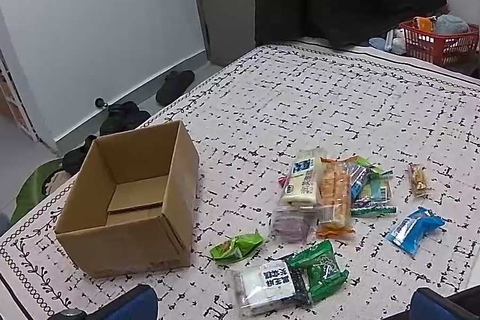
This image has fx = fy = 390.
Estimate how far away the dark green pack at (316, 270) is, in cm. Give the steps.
Actual size ~ 6.1 cm
Endpoints: (306, 248), (329, 296)
Size in the image = sqrt((329 - 306)**2 + (296 - 248)**2) = 53 px
Distance from the camera = focal length * actual size / size in the image = 390 * 6.1 / 53 = 44.9 cm
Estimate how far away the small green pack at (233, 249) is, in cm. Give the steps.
Actual size ~ 6.6 cm
Endpoints: (212, 260), (262, 237)
Size in the image = sqrt((262 - 212)**2 + (260 - 237)**2) = 55 px
Distance from the camera = focal length * actual size / size in the image = 390 * 6.6 / 55 = 46.8 cm
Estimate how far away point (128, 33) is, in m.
1.517
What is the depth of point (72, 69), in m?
1.376
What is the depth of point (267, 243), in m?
0.483
